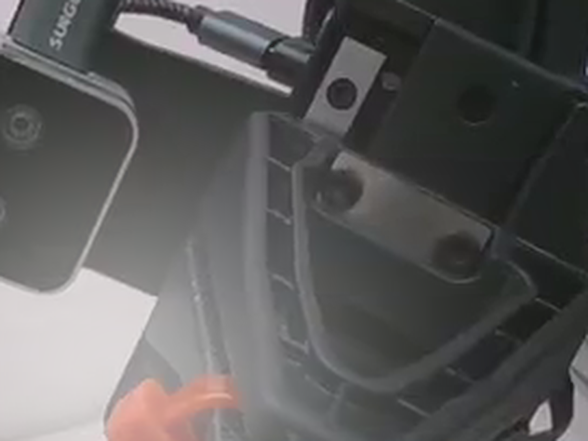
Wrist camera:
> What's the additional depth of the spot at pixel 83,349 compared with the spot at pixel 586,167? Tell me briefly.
Roughly 79.9 centimetres.
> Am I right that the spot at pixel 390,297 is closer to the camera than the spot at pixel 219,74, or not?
Yes.
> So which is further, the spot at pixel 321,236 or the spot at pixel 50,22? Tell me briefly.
The spot at pixel 50,22 is further.
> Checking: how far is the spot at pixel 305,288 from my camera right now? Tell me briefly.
Depth: 10.4 centimetres.
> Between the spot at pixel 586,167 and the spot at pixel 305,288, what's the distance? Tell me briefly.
The distance is about 6.3 centimetres.
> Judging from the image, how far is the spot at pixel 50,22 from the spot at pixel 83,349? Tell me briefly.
Roughly 82.9 centimetres.
